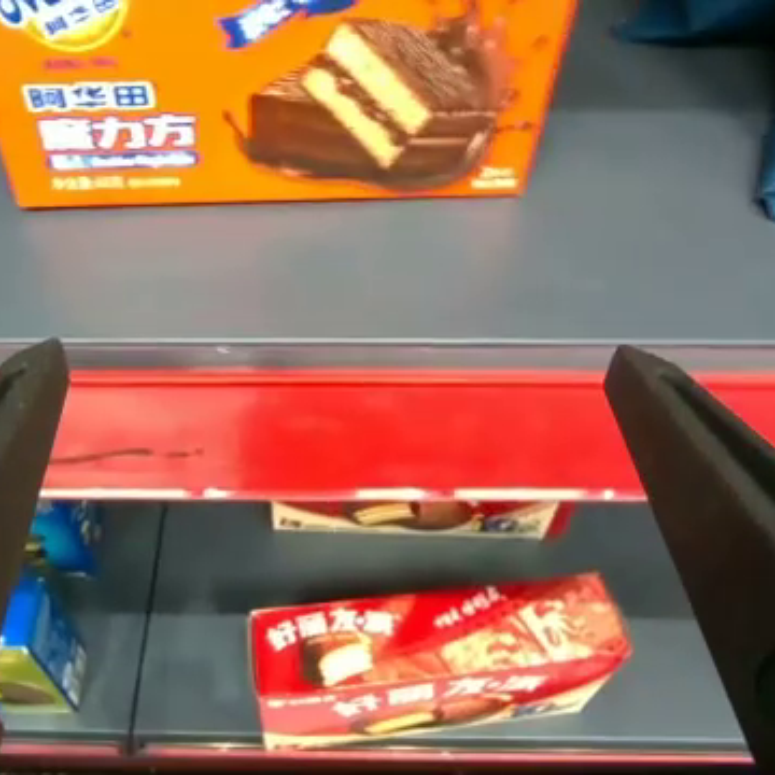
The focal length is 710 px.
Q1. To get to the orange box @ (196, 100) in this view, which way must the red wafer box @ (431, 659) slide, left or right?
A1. left

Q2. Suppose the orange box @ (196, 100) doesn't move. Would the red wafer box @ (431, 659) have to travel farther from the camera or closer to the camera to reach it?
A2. closer

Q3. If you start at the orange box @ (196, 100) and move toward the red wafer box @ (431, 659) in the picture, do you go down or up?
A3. down

